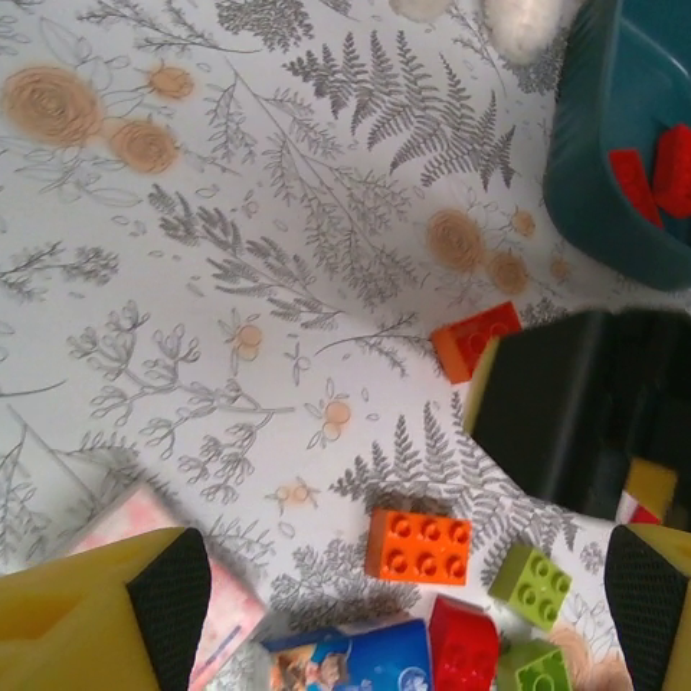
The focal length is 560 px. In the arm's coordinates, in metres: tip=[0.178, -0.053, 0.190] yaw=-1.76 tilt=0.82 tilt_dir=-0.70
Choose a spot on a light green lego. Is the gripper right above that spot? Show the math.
Light green lego: pixel (530, 583)
Going straight down, the gripper lands at: (218, 508)
Offset right in the image ≈ 0.158 m
Offset up in the image ≈ -0.042 m
Image right, in the arm's axes = (cos(yaw), sin(yaw)) = (cos(-1.76), sin(-1.76)) = (-0.188, -0.982)
Image up, in the arm's axes = (-sin(yaw), cos(yaw)) = (0.982, -0.188)
Move = offset right * image right + offset up * image up = 0.158 * (-0.188, -0.982) + (-0.042) * (0.982, -0.188) = (-0.071, -0.147) m
Target = tip + move = (0.178, -0.053) + (-0.071, -0.147) = (0.107, -0.200) m
Distance to move = sqrt((-0.071)^2 + (-0.147)^2) = 0.163 m
Lined up (within 0.02 m)? 0.163 >= 0.02, so no
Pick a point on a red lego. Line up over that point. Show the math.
Red lego: pixel (681, 166)
Going straight down, the gripper lands at: (218, 508)
Offset right in the image ≈ 0.311 m
Offset up in the image ≈ 0.236 m
Image right, in the arm's axes = (cos(yaw), sin(yaw)) = (cos(-1.76), sin(-1.76)) = (-0.188, -0.982)
Image up, in the arm's axes = (-sin(yaw), cos(yaw)) = (0.982, -0.188)
Move = offset right * image right + offset up * image up = 0.311 * (-0.188, -0.982) + 0.236 * (0.982, -0.188) = (0.173, -0.350) m
Target = tip + move = (0.178, -0.053) + (0.173, -0.350) = (0.351, -0.403) m
Distance to move = sqrt(0.173^2 + (-0.350)^2) = 0.390 m
Lined up before the move (within 0.02 m)? 0.390 >= 0.02, so no
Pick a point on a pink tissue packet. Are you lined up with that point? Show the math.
Pink tissue packet: pixel (233, 615)
Going straight down, the gripper lands at: (218, 508)
Offset right in the image ≈ 0.004 m
Offset up in the image ≈ -0.040 m
Image right, in the arm's axes = (cos(yaw), sin(yaw)) = (cos(-1.76), sin(-1.76)) = (-0.188, -0.982)
Image up, in the arm's axes = (-sin(yaw), cos(yaw)) = (0.982, -0.188)
Move = offset right * image right + offset up * image up = 0.004 * (-0.188, -0.982) + (-0.040) * (0.982, -0.188) = (-0.040, 0.004) m
Target = tip + move = (0.178, -0.053) + (-0.040, 0.004) = (0.138, -0.049) m
Distance to move = sqrt((-0.040)^2 + 0.004^2) = 0.040 m
Lined up (within 0.02 m)? 0.040 >= 0.02, so no
